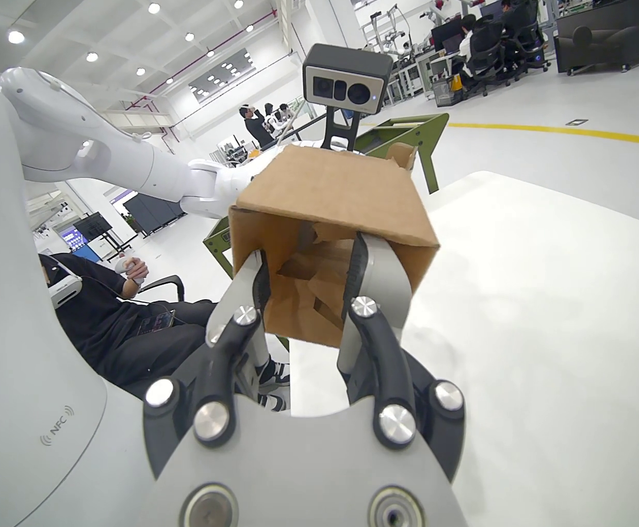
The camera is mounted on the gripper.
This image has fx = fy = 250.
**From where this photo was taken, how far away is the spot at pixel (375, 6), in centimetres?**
466.8 cm.

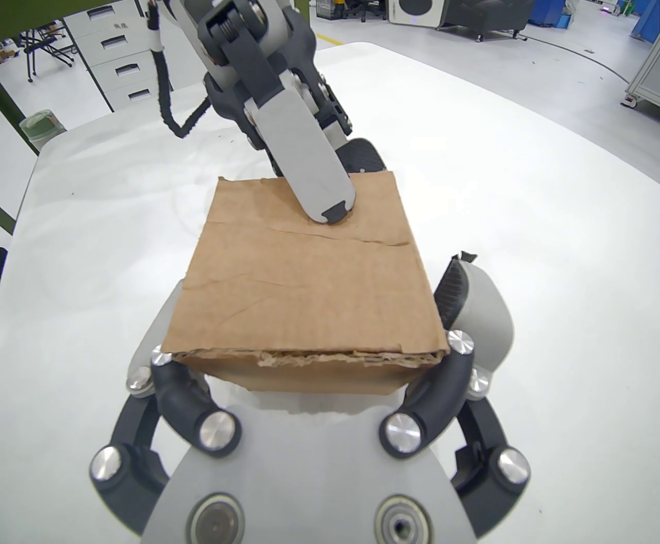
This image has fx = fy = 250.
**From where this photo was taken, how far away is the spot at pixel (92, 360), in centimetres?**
15.9 cm.

